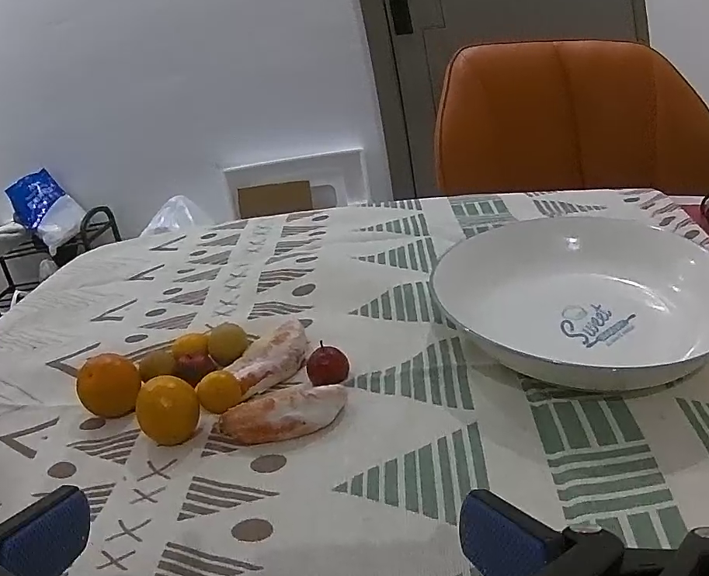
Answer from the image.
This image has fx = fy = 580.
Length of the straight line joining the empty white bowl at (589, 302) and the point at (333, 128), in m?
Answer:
I'd say 1.522 metres.
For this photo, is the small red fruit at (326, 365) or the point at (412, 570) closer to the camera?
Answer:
The closer one is the point at (412, 570).
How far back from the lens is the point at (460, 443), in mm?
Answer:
That's 278 millimetres.
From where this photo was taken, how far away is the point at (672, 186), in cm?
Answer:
Roughly 79.3 centimetres.
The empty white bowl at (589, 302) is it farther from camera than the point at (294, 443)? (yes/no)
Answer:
Yes
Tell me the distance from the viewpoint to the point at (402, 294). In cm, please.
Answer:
Depth: 41.5 centimetres.
